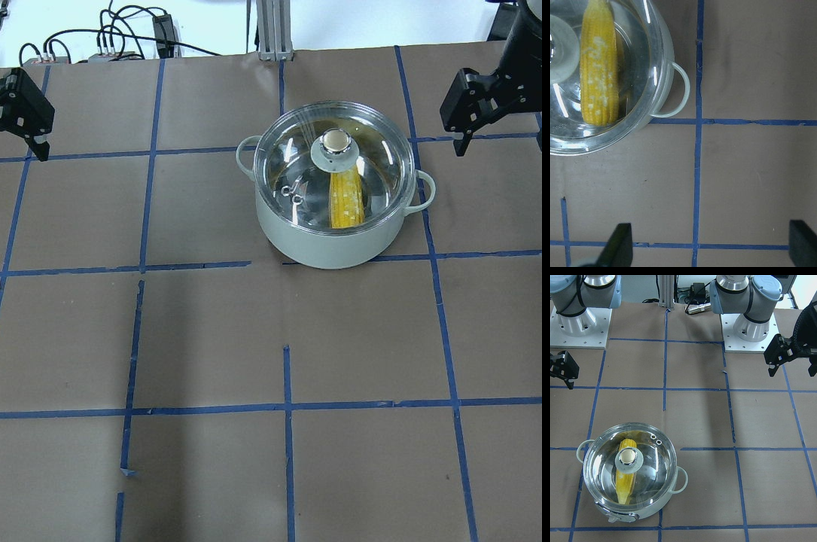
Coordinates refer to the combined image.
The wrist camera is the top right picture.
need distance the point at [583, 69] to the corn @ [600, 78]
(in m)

0.024 metres

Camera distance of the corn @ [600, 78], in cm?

34.7 centimetres

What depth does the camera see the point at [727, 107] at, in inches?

17.4 inches

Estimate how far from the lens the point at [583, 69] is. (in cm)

34.5 centimetres

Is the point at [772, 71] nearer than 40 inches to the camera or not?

yes

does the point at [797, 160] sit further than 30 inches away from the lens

no

